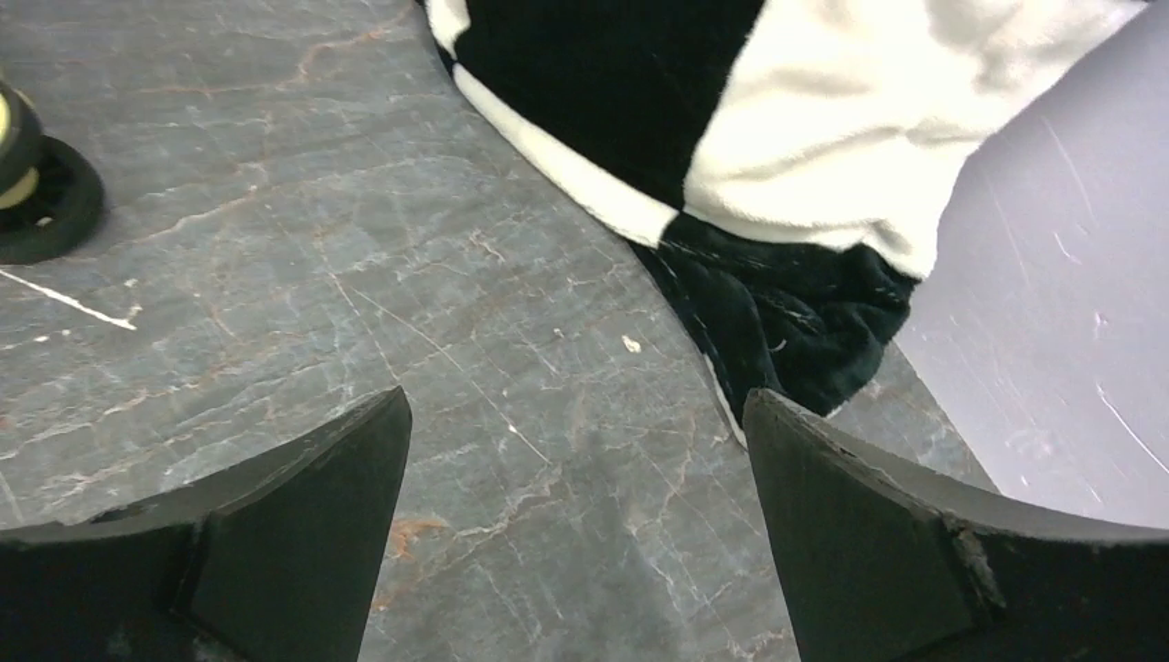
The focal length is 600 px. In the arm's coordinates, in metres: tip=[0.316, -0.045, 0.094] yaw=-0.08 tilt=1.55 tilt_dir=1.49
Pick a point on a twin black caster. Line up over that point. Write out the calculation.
Twin black caster: pixel (50, 182)
Going straight down, the gripper lands at: (524, 522)
Offset right in the picture ~ -0.197 m
Offset up in the picture ~ 0.109 m
Picture right, in the arm's axes = (cos(yaw), sin(yaw)) = (cos(-0.08), sin(-0.08)) = (0.997, -0.080)
Picture up, in the arm's axes = (-sin(yaw), cos(yaw)) = (0.080, 0.997)
Move = offset right * picture right + offset up * picture up = -0.197 * (0.997, -0.080) + 0.109 * (0.080, 0.997) = (-0.188, 0.124) m
New position = tip + move = (0.316, -0.045) + (-0.188, 0.124) = (0.128, 0.079) m
Length of the move = sqrt((-0.188)**2 + 0.124**2) = 0.225 m
Lined up before the move (within 0.02 m)? 0.225 >= 0.02, so no
